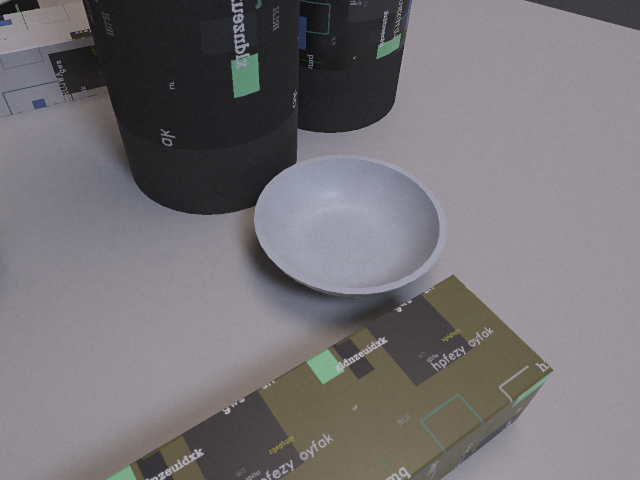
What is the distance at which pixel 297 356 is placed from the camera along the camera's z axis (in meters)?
0.216

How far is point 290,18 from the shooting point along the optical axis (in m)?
0.220

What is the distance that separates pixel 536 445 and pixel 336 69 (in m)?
0.196

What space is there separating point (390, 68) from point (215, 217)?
4.99 inches

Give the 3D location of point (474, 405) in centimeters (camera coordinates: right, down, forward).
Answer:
(4.6, 5.0, 16.4)

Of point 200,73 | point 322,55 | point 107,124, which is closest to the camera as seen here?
point 200,73

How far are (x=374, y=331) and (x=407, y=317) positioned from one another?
0.042ft

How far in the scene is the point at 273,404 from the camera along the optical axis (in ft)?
0.530

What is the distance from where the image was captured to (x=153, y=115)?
225 millimetres

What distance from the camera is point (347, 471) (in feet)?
0.491

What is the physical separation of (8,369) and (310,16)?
0.659 ft

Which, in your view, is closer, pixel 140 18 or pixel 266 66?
pixel 140 18

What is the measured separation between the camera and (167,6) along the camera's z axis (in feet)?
0.618

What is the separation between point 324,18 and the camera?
0.859 feet

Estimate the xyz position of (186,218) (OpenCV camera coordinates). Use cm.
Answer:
(-6.4, -1.0, 26.3)

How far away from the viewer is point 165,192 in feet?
0.850

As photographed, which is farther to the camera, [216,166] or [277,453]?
[216,166]
